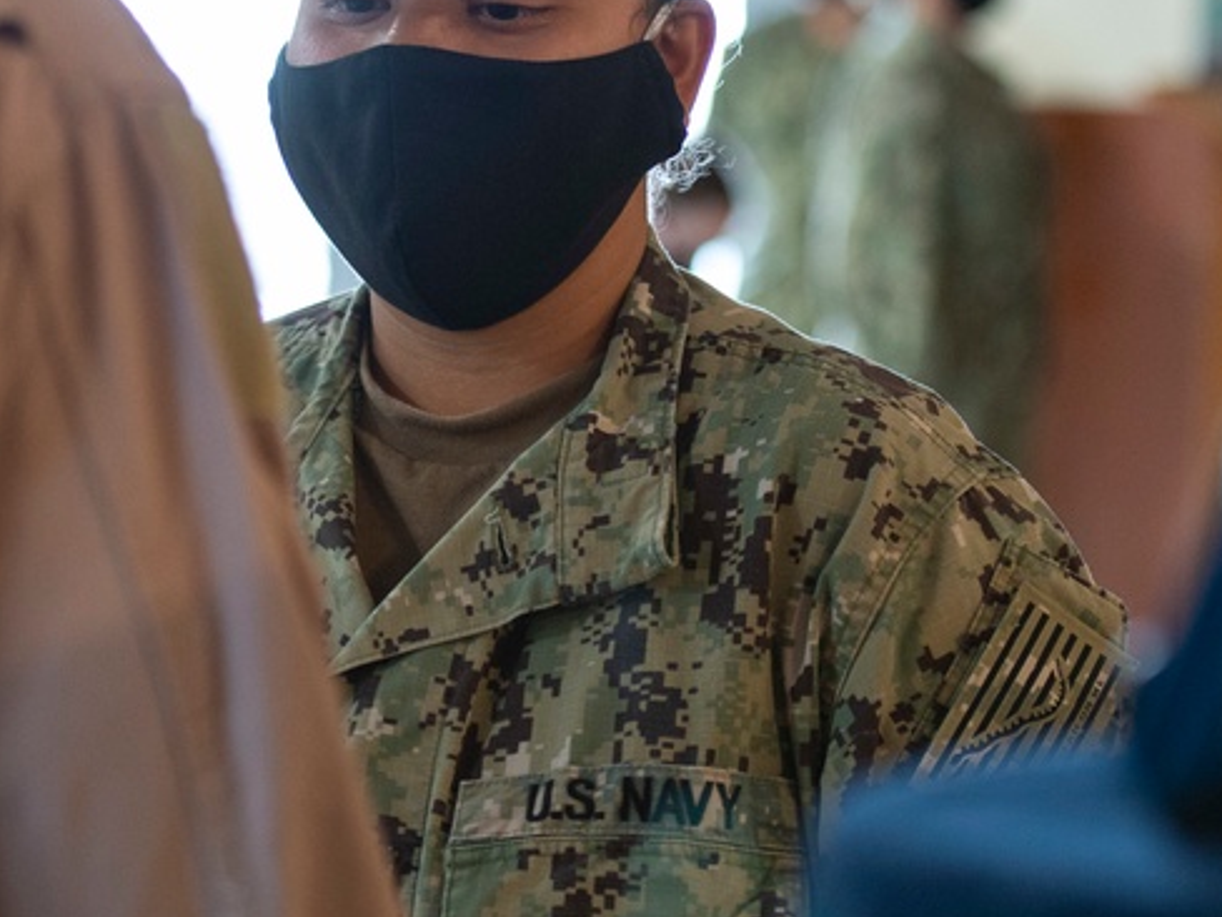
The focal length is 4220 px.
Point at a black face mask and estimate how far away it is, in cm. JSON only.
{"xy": [472, 169], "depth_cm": 154.4}
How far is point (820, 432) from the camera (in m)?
1.483
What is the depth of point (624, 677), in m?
1.477
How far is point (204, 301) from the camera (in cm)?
114.7
